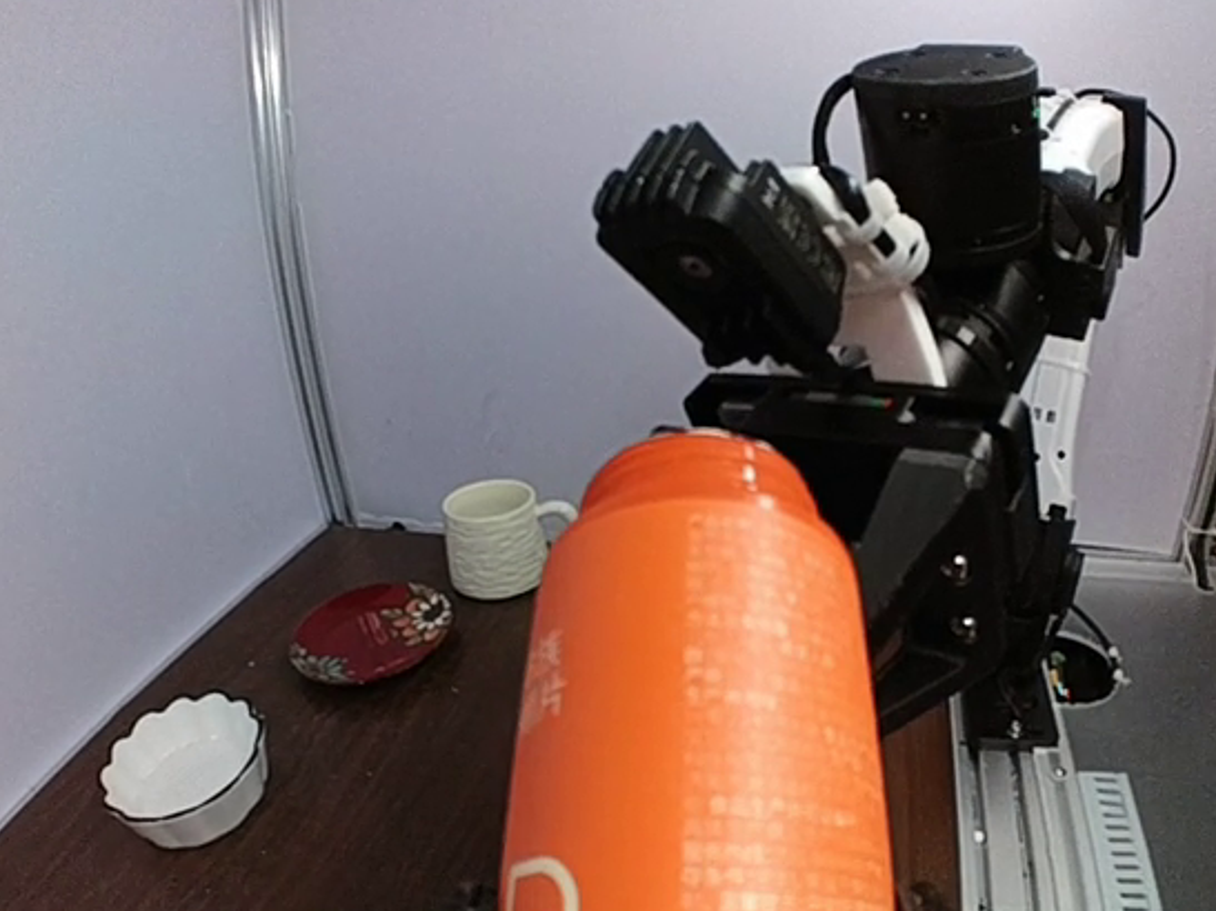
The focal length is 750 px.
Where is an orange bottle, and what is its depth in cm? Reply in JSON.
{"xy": [699, 883], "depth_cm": 7.1}
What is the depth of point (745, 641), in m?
0.090
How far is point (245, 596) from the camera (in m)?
0.733
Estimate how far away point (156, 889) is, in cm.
38.1
